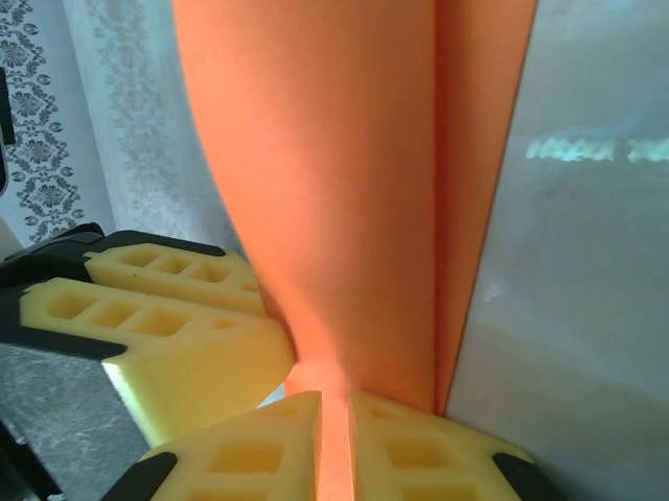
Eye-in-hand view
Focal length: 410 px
As far as I can tell, the paper near column 345, row 188 is 71mm from the camera.
In terms of distance to the camera, between the surface at column 123, row 36 and the surface at column 358, row 424 the larger belongs to the surface at column 123, row 36.
Measured from the camera, the surface at column 55, row 121 is 534mm away.
The surface at column 177, row 467 lies at roughly 60mm from the camera.
The depth at the surface at column 30, row 243 is 547mm.
Between the surface at column 592, row 357 and the surface at column 102, row 95, the one that comes first in depth is the surface at column 592, row 357.
The distance from the paper near column 345, row 188 to the surface at column 358, row 424 is 42mm.
